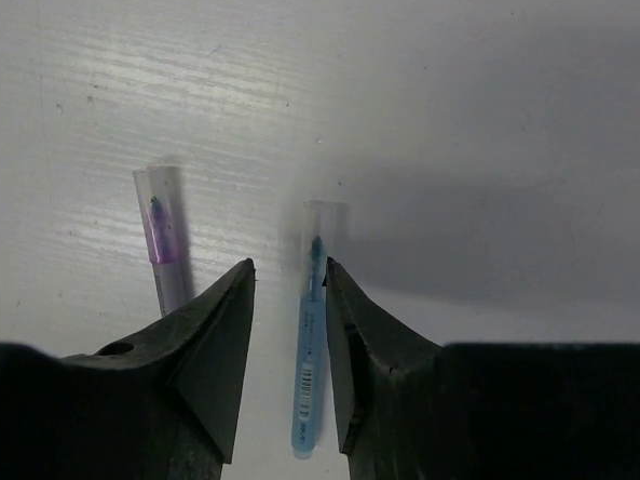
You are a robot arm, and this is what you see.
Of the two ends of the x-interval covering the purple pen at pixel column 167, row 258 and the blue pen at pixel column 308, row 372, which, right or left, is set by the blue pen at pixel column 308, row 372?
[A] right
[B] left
A
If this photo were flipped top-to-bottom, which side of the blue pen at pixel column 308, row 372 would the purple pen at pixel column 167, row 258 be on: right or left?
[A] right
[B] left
B
